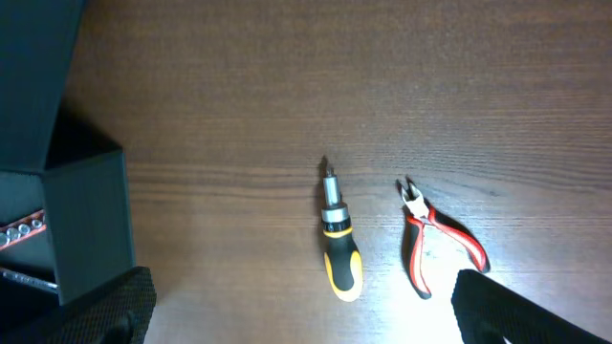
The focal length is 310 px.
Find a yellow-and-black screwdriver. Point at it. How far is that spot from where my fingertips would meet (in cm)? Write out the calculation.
Where the fingertips would meet: pixel (302, 284), depth ≈ 9.5 cm
Yellow-and-black screwdriver: pixel (342, 257), depth ≈ 25.3 cm
Ahead = object depth - fingertip depth = 25.3 - 9.5 = 15.8 cm
Right of the fingertips ≈ 3.2 cm
Down from the fingertips ≈ 3.6 cm
Straight-line distance = √(ahead² + right² + down²) = √(15.8² + 3.2² + 3.6²) = 16.5 cm
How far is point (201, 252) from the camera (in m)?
0.290
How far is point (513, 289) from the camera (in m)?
0.285
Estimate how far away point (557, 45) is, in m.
0.228
